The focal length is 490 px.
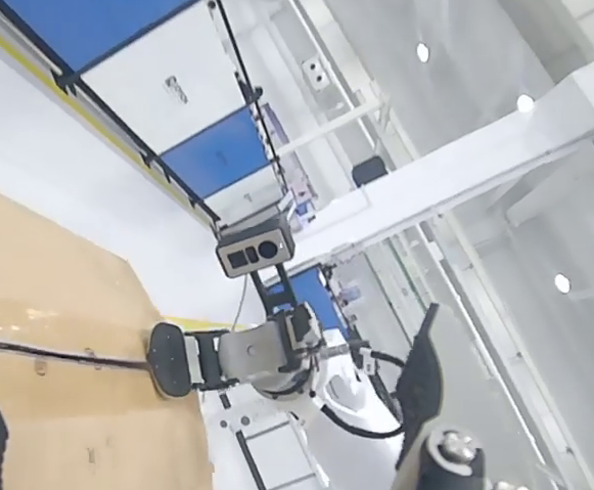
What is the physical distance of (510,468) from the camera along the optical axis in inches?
3.56

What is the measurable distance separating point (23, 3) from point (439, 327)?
292.6cm

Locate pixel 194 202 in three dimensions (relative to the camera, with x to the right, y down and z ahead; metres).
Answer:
(-1.101, -0.477, 5.318)

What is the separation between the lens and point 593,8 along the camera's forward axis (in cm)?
499.8

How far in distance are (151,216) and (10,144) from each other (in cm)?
171.2

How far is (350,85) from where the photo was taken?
650.6 centimetres

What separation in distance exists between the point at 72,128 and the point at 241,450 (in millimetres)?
2272

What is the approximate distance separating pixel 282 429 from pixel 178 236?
1.904 metres

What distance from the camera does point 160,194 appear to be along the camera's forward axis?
4191 millimetres

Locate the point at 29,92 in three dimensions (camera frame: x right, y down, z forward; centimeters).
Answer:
(-139.7, -82.5, 240.0)

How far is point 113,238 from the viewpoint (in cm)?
271.0

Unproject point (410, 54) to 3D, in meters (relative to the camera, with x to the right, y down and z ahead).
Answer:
(1.357, -2.342, 6.629)

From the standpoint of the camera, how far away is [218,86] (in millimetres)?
3772

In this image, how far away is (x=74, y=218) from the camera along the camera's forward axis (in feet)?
7.541

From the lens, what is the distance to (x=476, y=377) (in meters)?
0.107

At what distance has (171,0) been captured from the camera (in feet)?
9.325
